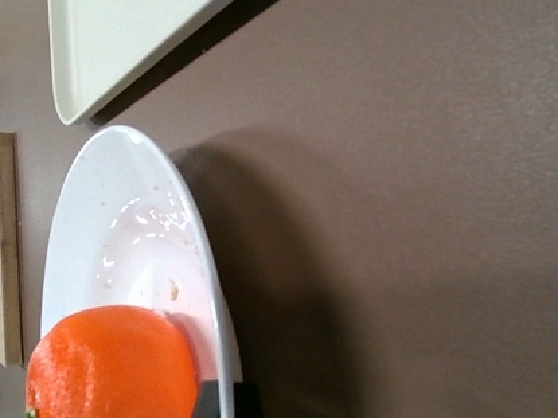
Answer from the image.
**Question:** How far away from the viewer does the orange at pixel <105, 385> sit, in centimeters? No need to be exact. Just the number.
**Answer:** 17

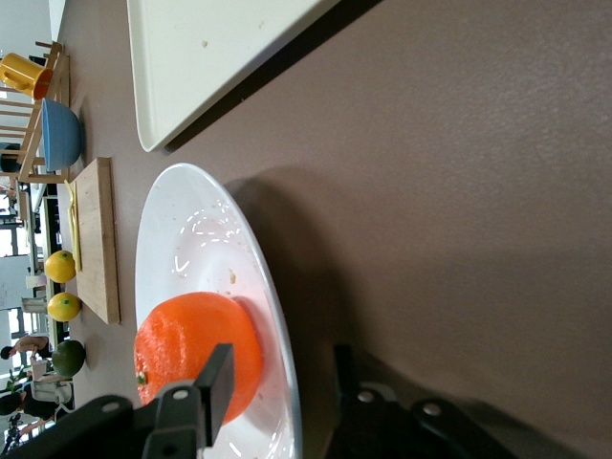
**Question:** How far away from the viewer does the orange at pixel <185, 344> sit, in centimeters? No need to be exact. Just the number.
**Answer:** 17

